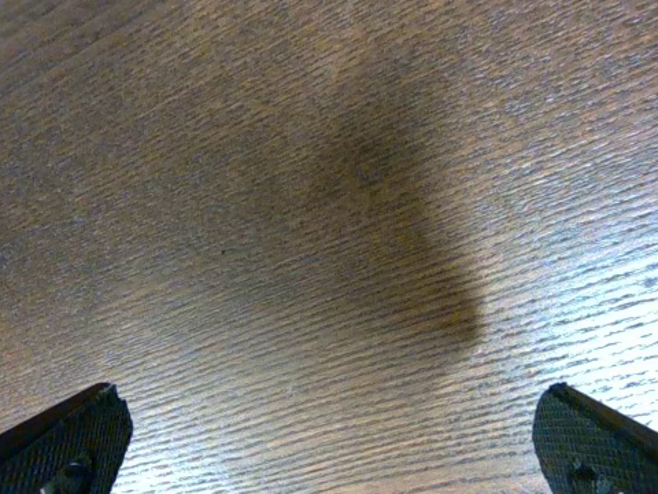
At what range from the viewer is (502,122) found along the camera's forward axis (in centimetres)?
10.7

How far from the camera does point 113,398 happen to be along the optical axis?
0.304 feet

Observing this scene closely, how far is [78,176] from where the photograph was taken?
0.129 m

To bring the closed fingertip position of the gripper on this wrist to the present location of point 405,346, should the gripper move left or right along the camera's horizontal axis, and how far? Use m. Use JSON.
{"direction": "right", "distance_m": 0.021}

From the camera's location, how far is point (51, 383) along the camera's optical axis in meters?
0.145

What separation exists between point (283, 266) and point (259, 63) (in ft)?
0.176

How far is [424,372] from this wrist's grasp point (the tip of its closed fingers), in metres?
0.038

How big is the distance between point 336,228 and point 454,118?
0.133 ft

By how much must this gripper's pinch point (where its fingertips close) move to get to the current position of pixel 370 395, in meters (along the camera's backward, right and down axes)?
(-0.032, 0.012, 0.008)

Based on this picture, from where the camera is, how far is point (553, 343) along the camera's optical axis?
0.115 meters

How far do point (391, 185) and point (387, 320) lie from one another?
0.119ft

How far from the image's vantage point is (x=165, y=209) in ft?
0.415

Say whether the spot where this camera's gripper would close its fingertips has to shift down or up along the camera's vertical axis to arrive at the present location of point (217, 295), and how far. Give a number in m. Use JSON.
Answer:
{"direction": "up", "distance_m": 0.020}

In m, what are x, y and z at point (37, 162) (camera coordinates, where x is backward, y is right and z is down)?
(-0.130, -0.086, -0.025)

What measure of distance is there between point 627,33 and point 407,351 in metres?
0.092

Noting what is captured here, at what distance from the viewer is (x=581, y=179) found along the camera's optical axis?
106 mm

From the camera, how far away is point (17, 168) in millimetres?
132

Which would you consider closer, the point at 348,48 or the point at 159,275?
the point at 348,48

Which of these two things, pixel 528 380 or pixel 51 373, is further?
pixel 51 373

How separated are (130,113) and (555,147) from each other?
11.1 centimetres

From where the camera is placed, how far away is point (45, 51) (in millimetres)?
123

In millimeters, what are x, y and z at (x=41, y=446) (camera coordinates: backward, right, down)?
(-69, -45, 31)

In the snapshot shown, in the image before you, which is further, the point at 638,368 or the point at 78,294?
the point at 78,294

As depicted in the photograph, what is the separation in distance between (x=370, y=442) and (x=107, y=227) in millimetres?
100

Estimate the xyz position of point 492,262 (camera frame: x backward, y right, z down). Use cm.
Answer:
(-11.4, 4.2, 0.4)
